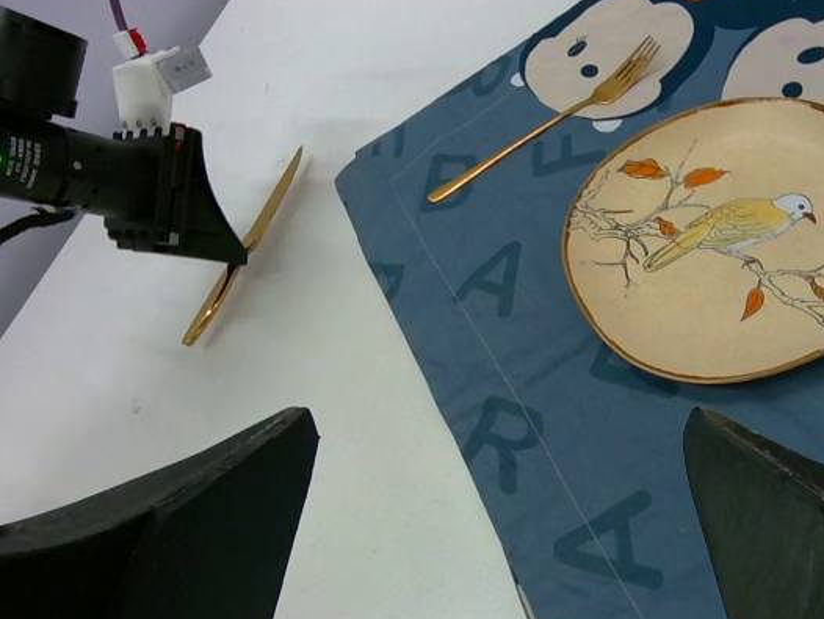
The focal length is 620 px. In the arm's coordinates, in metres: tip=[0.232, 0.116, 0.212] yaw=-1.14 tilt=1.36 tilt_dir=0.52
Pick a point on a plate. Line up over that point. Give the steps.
Plate: pixel (744, 232)
Where the gripper would land: (656, 547)
Offset right in the image ≈ 0.076 m
Offset up in the image ≈ 0.179 m
Image right, in the arm's axes = (cos(yaw), sin(yaw)) = (cos(-1.14), sin(-1.14)) = (0.418, -0.909)
Image up, in the arm's axes = (-sin(yaw), cos(yaw)) = (0.909, 0.418)
Move = offset right · image right + offset up · image up = 0.076 · (0.418, -0.909) + 0.179 · (0.909, 0.418) = (0.194, 0.006) m
Target = tip + move = (0.232, 0.116) + (0.194, 0.006) = (0.426, 0.122) m
Length of the move = √(0.194² + 0.006²) = 0.194 m
Lined up to begin with (within 0.02 m)? 0.194 ≥ 0.02, so no
